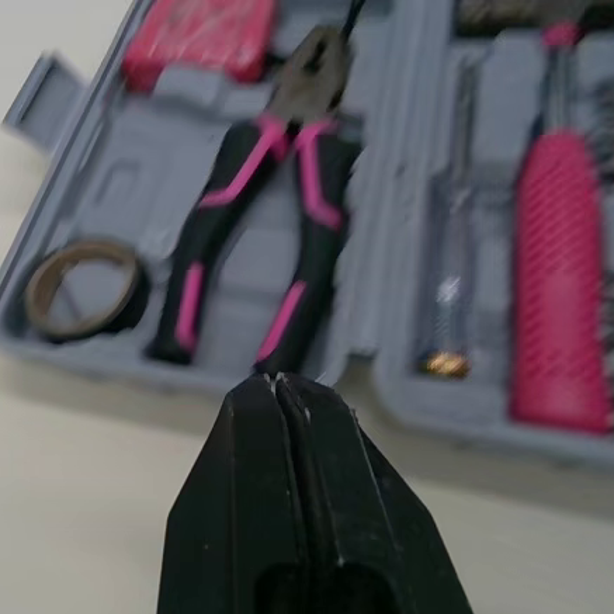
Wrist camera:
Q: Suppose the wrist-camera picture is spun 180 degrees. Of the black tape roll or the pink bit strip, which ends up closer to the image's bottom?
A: The pink bit strip
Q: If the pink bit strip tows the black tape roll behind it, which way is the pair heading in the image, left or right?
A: Right
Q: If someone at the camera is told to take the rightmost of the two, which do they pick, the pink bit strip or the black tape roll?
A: The pink bit strip
